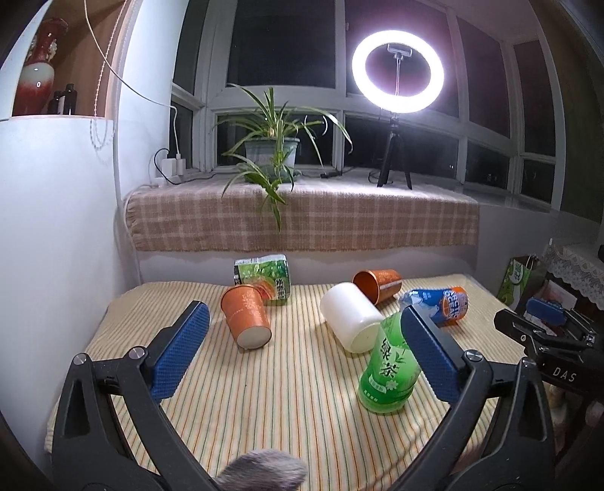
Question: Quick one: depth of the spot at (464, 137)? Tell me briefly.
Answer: Measured from the camera, the spot at (464, 137) is 117.7 centimeters away.

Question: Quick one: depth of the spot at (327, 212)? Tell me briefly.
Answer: Measured from the camera, the spot at (327, 212) is 48.5 centimeters away.

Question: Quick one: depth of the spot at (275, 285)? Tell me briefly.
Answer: Measured from the camera, the spot at (275, 285) is 39.4 centimeters away.

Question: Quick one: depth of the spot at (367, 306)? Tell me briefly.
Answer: Measured from the camera, the spot at (367, 306) is 31.0 centimeters away.

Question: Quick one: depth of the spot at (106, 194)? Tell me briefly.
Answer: Measured from the camera, the spot at (106, 194) is 37.3 centimeters away.

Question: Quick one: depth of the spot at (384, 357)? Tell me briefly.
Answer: Measured from the camera, the spot at (384, 357) is 18.9 centimeters away.

